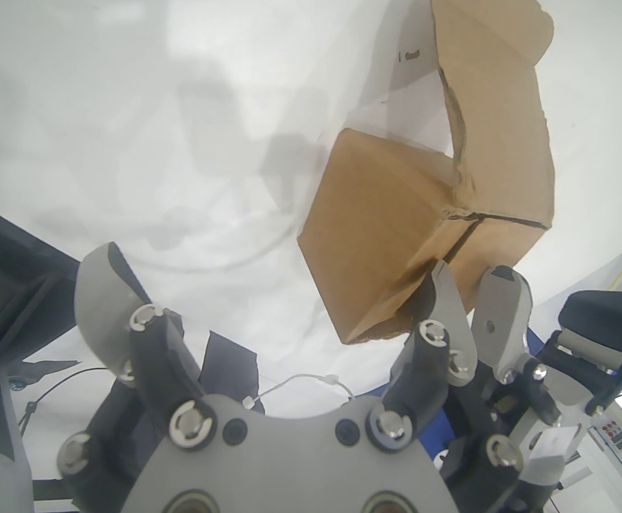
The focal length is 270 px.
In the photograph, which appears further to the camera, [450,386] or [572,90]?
[572,90]

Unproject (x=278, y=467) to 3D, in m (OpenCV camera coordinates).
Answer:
(-0.007, 0.044, 0.054)

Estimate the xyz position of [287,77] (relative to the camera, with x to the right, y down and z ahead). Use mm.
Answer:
(-10, -81, 115)

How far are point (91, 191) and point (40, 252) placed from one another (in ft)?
1.91

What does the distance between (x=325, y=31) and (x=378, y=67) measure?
0.03m

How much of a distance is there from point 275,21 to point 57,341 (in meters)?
0.83

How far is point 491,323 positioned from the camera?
133 millimetres

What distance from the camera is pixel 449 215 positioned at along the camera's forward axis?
0.09m

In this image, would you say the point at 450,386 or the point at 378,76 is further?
the point at 378,76

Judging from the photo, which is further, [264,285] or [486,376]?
[264,285]

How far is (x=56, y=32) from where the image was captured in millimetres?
77

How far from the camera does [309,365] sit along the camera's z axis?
0.35 m

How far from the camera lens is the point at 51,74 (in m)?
0.09

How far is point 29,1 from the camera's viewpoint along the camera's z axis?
0.07 metres

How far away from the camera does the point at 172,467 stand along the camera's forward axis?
5.1 centimetres

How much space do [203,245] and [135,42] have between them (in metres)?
0.10

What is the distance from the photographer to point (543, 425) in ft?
0.44

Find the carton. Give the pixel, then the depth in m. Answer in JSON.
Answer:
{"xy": [382, 217], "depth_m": 0.116}
